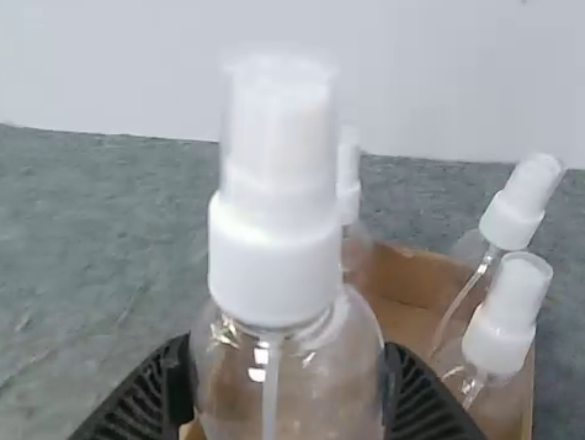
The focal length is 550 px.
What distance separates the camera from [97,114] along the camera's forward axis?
1.947ft

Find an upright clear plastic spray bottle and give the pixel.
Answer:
(283, 429)

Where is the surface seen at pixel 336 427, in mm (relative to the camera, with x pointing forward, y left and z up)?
(119, -10, -45)

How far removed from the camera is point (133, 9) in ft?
1.73

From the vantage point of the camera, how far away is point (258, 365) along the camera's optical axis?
0.11m

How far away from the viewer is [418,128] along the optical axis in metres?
0.55

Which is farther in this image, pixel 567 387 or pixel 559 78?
pixel 559 78

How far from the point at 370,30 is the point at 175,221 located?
0.24m

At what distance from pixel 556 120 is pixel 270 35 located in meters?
0.28

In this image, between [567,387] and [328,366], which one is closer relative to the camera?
[328,366]

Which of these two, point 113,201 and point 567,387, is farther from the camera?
point 113,201

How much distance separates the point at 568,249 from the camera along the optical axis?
0.43 metres

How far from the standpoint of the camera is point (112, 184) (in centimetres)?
52.8

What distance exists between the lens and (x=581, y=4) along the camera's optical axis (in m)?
0.45

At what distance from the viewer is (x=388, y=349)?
0.12 metres

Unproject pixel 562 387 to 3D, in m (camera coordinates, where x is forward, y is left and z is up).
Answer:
(0.357, -0.178, -0.110)

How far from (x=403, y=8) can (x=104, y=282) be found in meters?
0.34

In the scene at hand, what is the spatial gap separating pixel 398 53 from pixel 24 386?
1.308 ft
